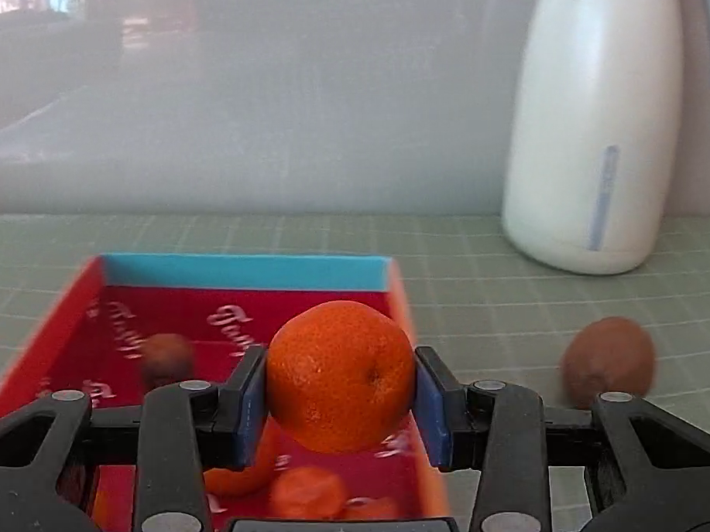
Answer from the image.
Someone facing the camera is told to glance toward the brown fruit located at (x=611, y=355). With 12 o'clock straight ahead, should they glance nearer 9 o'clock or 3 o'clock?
9 o'clock

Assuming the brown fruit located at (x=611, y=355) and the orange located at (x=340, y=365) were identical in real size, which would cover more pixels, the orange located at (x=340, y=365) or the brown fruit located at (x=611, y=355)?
the orange

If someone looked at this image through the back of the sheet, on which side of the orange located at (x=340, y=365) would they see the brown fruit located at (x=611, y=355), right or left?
left

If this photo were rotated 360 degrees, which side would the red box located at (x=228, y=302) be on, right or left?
left

